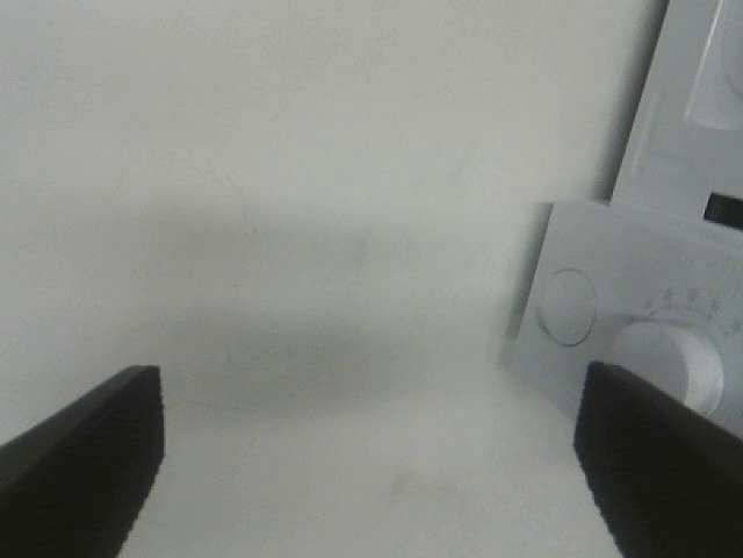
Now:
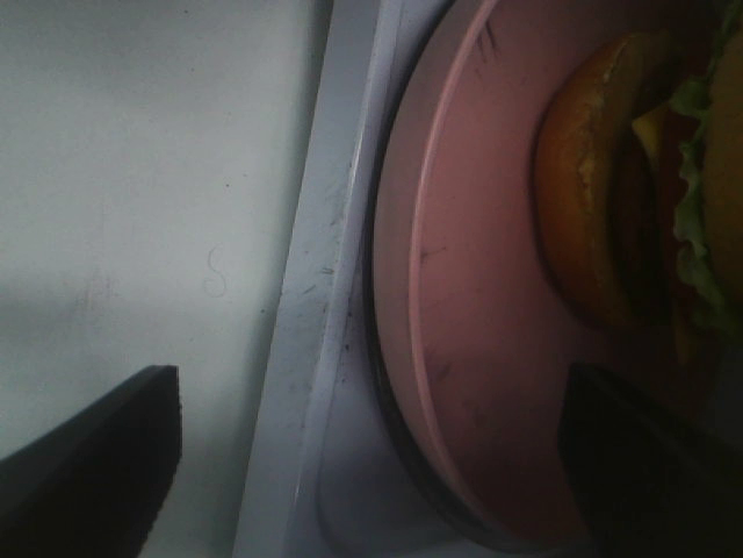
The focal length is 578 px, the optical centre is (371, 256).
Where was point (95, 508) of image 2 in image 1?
on the gripper
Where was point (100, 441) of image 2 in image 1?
on the gripper
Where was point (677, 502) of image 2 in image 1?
on the gripper
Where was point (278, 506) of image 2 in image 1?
out of view
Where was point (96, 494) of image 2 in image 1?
on the gripper
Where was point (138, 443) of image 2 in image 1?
on the gripper
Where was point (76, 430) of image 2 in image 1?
on the gripper
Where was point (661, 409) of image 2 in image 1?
on the gripper
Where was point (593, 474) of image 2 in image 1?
on the gripper
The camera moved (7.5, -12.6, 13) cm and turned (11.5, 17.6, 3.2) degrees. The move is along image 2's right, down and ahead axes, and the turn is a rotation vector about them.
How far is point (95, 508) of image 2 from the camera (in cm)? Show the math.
Match in image 1: it moves with the camera, so can't triangulate
Depth: about 8.6 cm
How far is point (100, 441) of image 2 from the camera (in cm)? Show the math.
Match in image 1: it moves with the camera, so can't triangulate
Depth: about 8.7 cm
